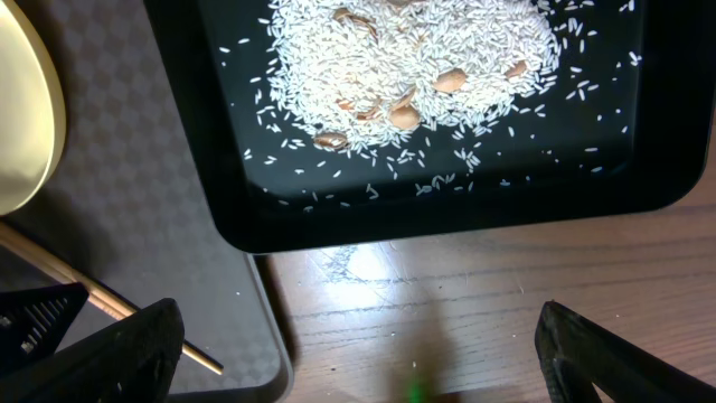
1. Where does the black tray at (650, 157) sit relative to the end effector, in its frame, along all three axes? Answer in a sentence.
For the tool tip to get to the black tray, move it 17.3 cm to the right, 0.6 cm up and 13.2 cm forward.
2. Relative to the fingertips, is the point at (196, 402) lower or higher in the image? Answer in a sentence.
The point at (196, 402) is lower in the image.
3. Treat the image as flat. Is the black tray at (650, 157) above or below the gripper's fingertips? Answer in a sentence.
The black tray at (650, 157) appears above the gripper's fingertips in the image.
